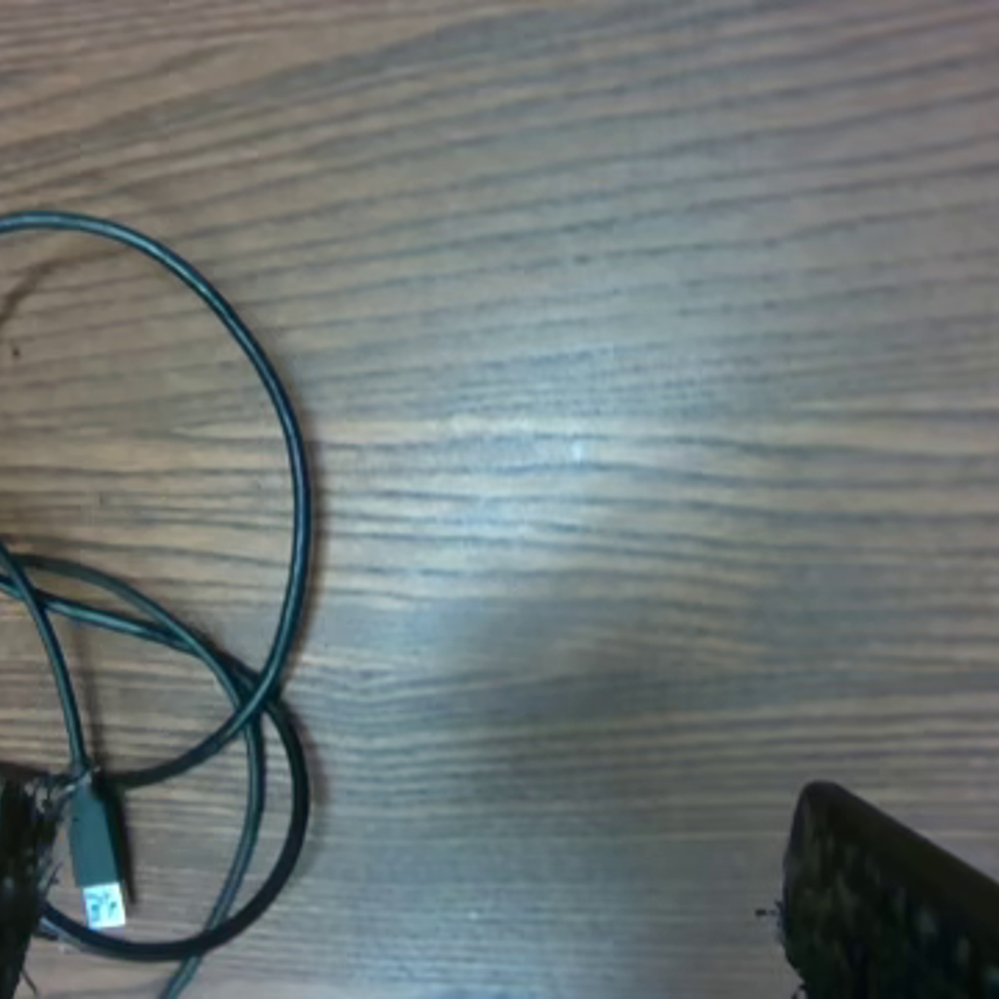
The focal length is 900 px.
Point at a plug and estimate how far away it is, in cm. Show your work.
Position in the image: (92, 817)
Endpoints: (91, 781), (105, 927)
Size in pixels = √((105 - 91)² + (927 - 781)²) = 147 px
Physical size ≈ 4.3 cm
Depth = focal length × physical size / size in pixels = 900 × 4.3 / 147 = 26.3 cm
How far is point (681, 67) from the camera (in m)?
0.255
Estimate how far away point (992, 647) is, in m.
0.235
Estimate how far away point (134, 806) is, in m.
0.270
